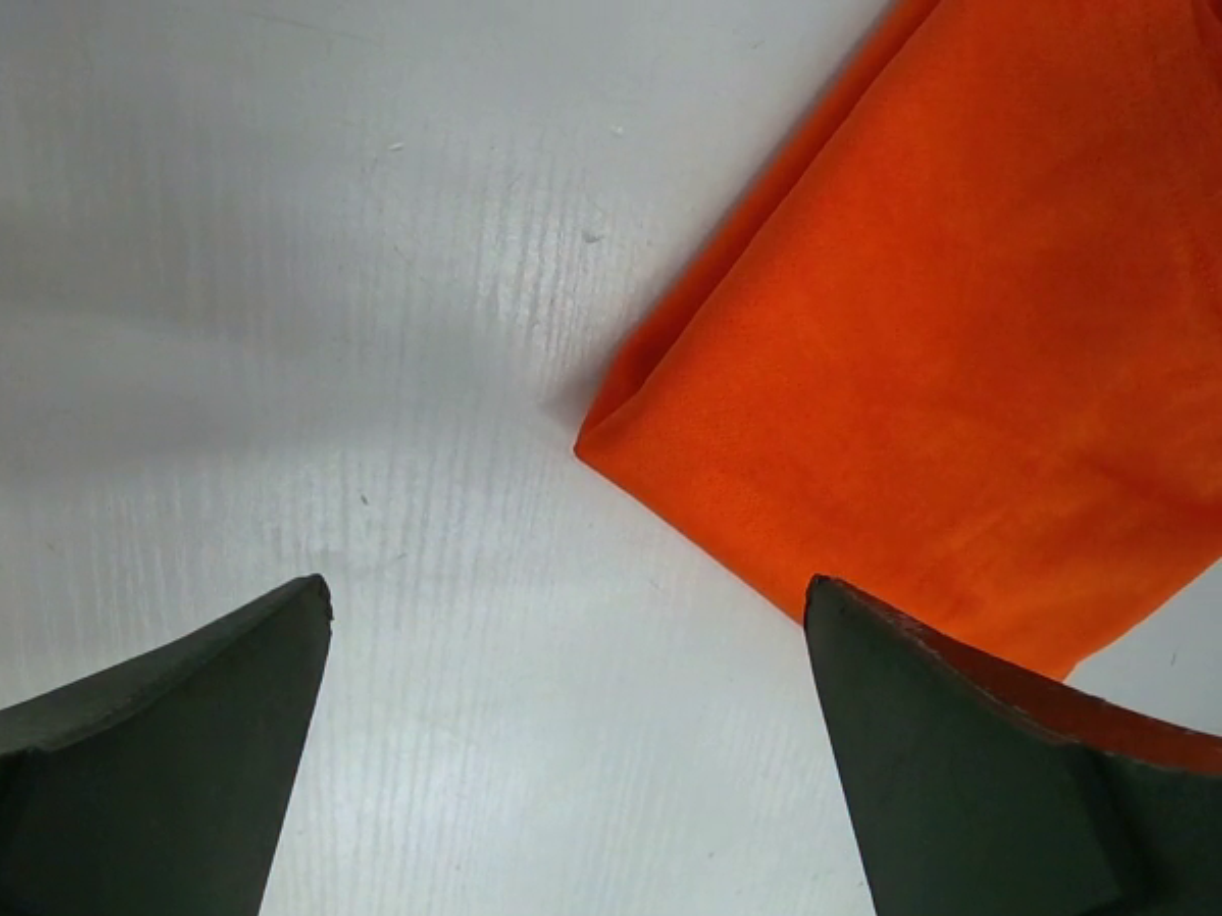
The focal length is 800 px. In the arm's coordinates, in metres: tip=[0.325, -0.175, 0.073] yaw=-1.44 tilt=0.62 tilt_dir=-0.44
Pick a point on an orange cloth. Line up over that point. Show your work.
Orange cloth: pixel (929, 378)
Going straight down, the gripper lands at: (473, 484)
Offset right in the picture ≈ 0.123 m
Offset up in the picture ≈ 0.022 m
Picture right, in the arm's axes = (cos(yaw), sin(yaw)) = (cos(-1.44), sin(-1.44)) = (0.130, -0.991)
Picture up, in the arm's axes = (-sin(yaw), cos(yaw)) = (0.991, 0.130)
Move = offset right * picture right + offset up * picture up = 0.123 * (0.130, -0.991) + 0.022 * (0.991, 0.130) = (0.038, -0.119) m
Goal = tip + move = (0.325, -0.175) + (0.038, -0.119) = (0.363, -0.294) m
Length of the move = sqrt(0.038^2 + (-0.119)^2) = 0.125 m
Lined up before the move (within 0.02 m)? 0.125 >= 0.02, so no
